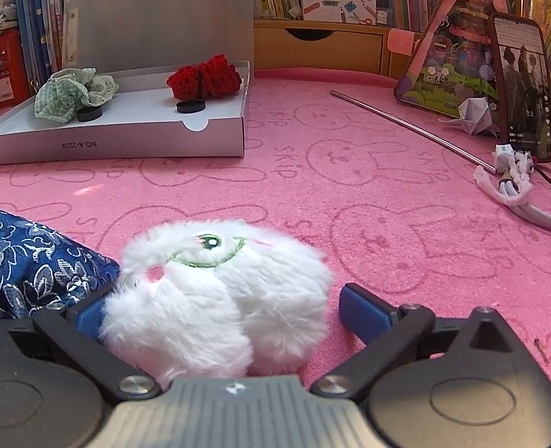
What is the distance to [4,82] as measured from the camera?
425 millimetres

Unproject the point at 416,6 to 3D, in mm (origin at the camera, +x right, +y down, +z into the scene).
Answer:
(243, -348, 438)

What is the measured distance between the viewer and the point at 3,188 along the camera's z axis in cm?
23.1

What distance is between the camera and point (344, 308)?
0.452 feet

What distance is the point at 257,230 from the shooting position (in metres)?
0.146

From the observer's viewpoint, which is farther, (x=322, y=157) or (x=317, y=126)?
(x=317, y=126)

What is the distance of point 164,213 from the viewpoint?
21.4 centimetres

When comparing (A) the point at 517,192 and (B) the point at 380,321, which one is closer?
(B) the point at 380,321

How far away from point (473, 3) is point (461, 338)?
0.414m

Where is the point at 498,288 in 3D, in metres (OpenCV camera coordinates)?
(0.133, 0.039, 0.167)

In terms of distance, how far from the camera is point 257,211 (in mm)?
219

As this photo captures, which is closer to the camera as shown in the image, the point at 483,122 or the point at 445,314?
the point at 445,314

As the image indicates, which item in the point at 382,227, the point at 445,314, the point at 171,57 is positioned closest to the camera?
the point at 445,314

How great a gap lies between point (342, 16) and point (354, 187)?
1.153ft

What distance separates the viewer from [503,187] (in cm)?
24.0

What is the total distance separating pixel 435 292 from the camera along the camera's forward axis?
6.57 inches

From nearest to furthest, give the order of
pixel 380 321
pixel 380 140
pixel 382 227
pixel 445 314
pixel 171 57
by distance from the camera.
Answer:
pixel 380 321
pixel 445 314
pixel 382 227
pixel 380 140
pixel 171 57

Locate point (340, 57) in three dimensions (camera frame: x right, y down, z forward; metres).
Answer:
(0.106, -0.253, 0.473)

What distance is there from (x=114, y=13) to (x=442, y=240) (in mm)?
529

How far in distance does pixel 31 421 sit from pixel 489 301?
0.201m

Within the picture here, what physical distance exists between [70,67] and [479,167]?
0.569 meters

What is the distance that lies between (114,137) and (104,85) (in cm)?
19.6

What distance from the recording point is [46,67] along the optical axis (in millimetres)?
443
